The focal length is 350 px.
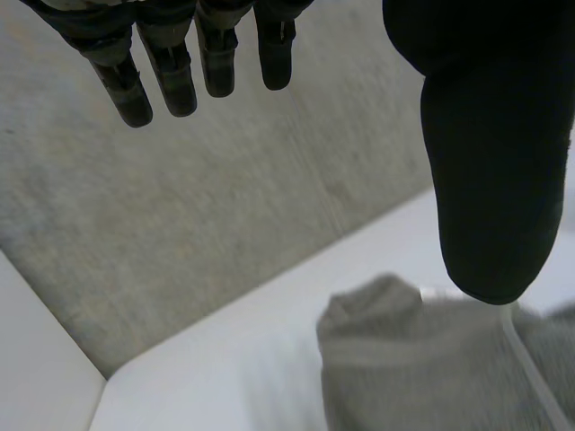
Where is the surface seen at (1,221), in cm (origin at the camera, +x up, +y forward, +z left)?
(-0.5, 60.4, 49.6)

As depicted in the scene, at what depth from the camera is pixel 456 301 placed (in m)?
0.45

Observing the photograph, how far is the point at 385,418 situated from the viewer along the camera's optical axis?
0.35 m

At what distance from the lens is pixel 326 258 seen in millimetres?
720

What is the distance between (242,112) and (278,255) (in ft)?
0.97

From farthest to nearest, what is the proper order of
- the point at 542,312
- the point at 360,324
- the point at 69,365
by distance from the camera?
the point at 69,365
the point at 360,324
the point at 542,312

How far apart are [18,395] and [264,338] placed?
354mm

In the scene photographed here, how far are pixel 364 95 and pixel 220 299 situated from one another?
0.51m

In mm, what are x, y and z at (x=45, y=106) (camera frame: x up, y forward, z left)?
(188, 585, 407)

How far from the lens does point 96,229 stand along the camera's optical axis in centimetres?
64.4

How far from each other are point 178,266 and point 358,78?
1.705 ft

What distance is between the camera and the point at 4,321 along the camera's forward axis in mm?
537

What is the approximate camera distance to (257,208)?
71.0 centimetres

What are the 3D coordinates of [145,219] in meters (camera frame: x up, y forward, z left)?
(-0.002, 0.661, 0.267)

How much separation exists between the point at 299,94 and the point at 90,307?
575mm

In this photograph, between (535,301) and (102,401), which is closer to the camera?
(535,301)

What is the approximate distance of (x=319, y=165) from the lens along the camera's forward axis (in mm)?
725

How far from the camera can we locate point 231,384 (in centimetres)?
51.3

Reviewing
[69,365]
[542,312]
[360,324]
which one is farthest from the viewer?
[69,365]

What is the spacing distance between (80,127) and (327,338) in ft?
1.77

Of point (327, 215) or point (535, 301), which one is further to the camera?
point (327, 215)

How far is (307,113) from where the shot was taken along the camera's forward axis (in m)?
0.70

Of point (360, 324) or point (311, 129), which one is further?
point (311, 129)
